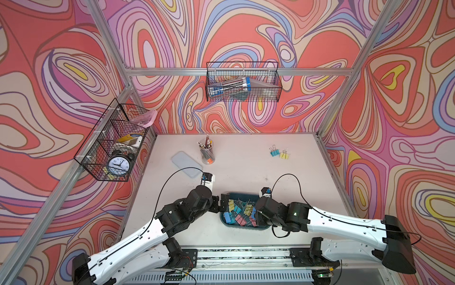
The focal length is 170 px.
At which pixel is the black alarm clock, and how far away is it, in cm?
(119, 165), 68.7 cm
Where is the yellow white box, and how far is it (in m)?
(135, 139), 0.756 m
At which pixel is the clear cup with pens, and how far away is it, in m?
(206, 147), 0.948 m
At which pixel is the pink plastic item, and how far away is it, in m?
(146, 120), 0.786 m
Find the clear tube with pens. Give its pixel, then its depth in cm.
(240, 85), 79.7 cm
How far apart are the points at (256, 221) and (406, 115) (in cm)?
69.1
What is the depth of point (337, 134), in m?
1.077
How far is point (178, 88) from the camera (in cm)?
100.2
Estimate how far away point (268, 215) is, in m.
0.587
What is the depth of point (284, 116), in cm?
116.4
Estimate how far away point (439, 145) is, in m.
0.554
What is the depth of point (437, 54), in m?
0.559
